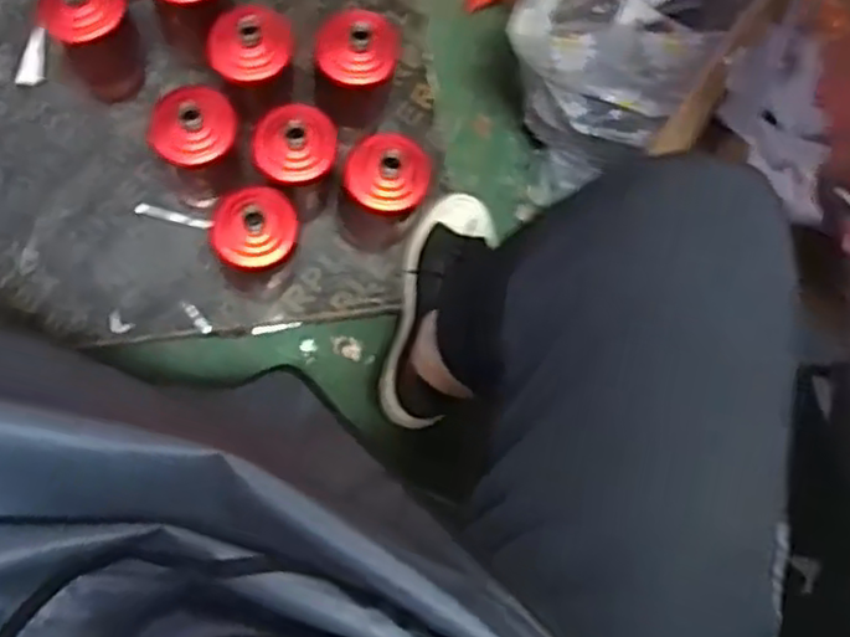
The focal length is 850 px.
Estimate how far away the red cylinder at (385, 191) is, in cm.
84.2
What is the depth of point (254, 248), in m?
0.816
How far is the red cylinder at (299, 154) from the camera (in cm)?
85.1
